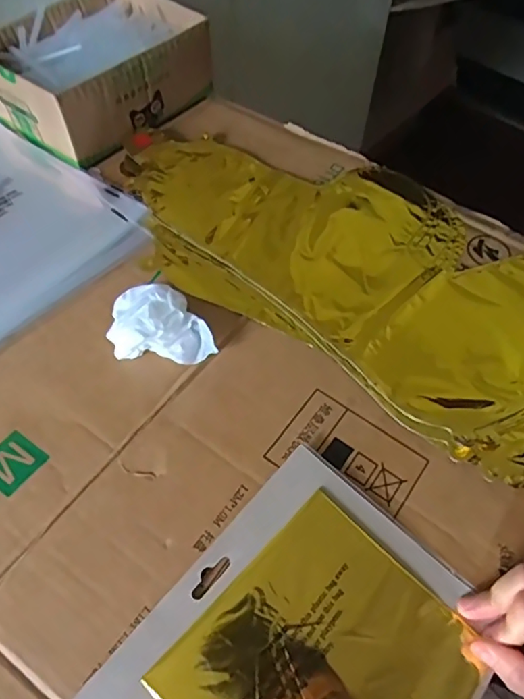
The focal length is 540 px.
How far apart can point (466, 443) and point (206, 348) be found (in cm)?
19.1

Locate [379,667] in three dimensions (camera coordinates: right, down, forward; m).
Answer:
(0.064, 0.172, 0.282)

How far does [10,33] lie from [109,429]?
40.6 centimetres

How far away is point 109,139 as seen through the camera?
510 mm

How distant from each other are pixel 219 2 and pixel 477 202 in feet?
4.628

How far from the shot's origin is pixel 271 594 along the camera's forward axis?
0.294 meters

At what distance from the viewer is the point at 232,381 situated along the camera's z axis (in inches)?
14.91

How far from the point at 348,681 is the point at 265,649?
47mm

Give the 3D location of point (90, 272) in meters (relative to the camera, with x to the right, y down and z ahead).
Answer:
(-0.136, -0.060, 0.436)

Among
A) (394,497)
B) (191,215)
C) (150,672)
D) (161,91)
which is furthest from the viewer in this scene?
(161,91)

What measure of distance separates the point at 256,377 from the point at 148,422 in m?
0.080

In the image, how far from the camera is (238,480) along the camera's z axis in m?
0.342

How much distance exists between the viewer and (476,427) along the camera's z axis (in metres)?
0.368

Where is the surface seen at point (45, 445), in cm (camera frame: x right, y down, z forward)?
(-14.0, 6.3, 35.0)

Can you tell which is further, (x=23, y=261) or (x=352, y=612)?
(x=23, y=261)

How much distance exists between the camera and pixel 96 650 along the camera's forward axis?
11.22 inches

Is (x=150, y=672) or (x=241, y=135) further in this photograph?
(x=241, y=135)

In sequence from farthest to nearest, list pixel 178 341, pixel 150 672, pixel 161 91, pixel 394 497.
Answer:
pixel 161 91 → pixel 178 341 → pixel 394 497 → pixel 150 672

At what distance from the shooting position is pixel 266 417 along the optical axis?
367 millimetres

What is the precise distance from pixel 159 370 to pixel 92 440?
66mm

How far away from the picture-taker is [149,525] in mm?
321

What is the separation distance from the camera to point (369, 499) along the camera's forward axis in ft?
1.100

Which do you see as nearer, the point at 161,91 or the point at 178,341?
the point at 178,341
